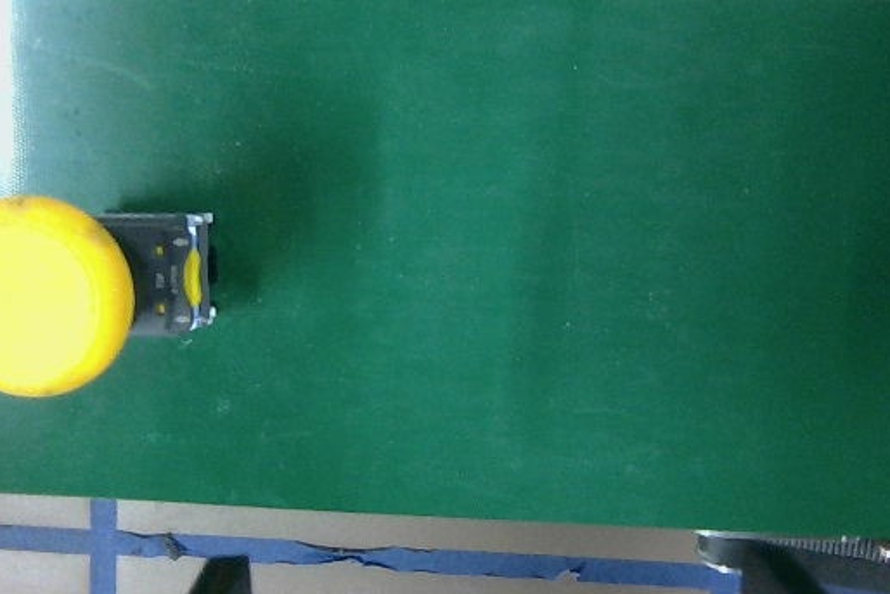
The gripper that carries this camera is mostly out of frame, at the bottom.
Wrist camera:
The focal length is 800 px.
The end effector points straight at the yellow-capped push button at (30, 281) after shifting 90 millimetres left and 58 millimetres up.
